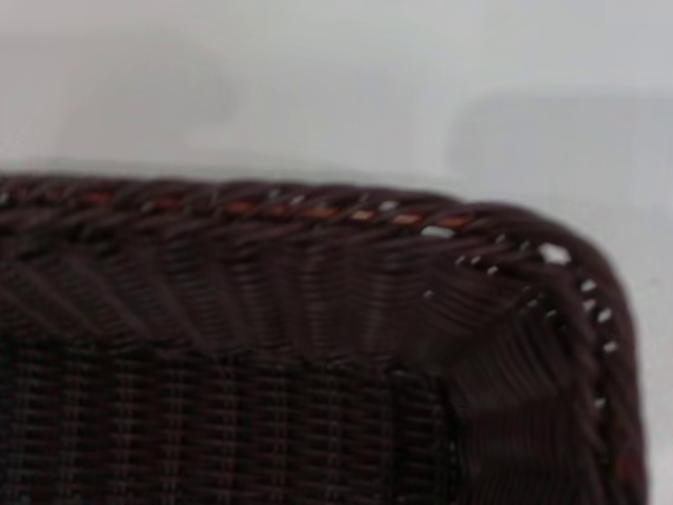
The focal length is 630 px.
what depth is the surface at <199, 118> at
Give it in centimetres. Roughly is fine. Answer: approx. 29 cm
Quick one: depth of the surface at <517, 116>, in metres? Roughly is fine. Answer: approx. 0.28 m
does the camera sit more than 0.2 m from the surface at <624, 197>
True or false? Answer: true
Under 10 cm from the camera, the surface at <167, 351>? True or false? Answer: false
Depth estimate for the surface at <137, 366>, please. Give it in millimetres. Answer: approx. 287 mm
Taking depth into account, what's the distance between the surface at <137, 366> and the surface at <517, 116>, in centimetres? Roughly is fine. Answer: approx. 20 cm
